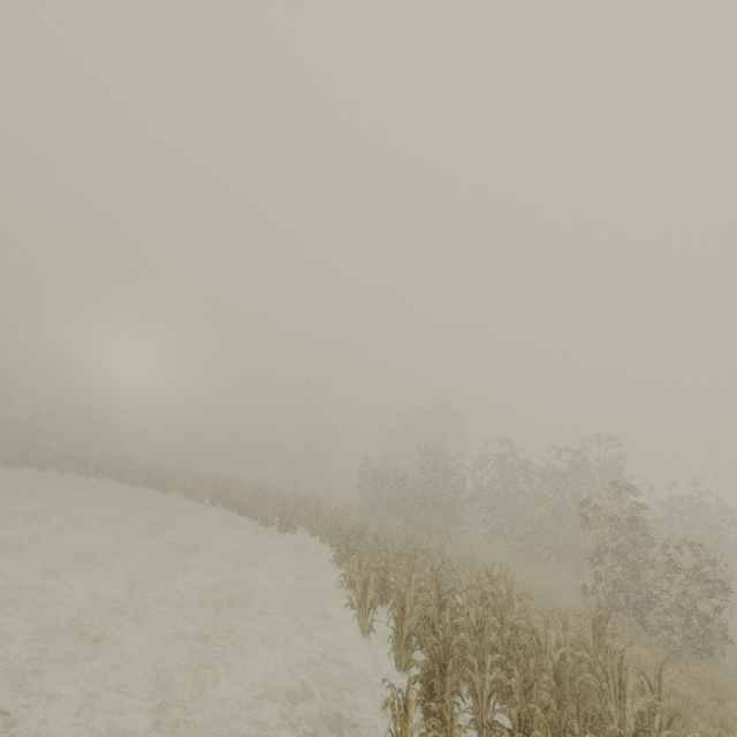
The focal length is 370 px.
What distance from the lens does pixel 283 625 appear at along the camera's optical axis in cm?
1002

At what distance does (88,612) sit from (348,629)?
6.55 m

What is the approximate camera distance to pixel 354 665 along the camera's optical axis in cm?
823

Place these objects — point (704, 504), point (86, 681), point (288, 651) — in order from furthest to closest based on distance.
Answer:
point (704, 504)
point (288, 651)
point (86, 681)

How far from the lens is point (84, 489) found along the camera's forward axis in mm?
26391

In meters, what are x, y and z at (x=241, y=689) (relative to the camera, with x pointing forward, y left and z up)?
(7.07, 2.44, -6.16)

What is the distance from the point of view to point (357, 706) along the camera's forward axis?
680 centimetres

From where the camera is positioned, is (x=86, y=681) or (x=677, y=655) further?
(x=677, y=655)

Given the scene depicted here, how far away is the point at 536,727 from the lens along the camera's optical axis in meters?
5.48

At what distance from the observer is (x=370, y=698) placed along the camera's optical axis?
277 inches

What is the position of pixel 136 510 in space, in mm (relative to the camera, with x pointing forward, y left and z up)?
(22453, 14138, -8666)

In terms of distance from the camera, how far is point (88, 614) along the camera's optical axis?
29.5 ft

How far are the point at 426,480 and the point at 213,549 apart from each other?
13.3 metres

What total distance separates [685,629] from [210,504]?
25.4 meters

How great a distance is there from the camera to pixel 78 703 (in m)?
6.06

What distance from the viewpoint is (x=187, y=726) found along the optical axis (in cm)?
594

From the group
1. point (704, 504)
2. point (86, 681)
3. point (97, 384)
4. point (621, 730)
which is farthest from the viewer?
point (97, 384)

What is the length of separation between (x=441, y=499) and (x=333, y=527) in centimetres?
779

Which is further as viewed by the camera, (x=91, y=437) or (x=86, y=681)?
(x=91, y=437)

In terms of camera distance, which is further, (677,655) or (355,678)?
(677,655)
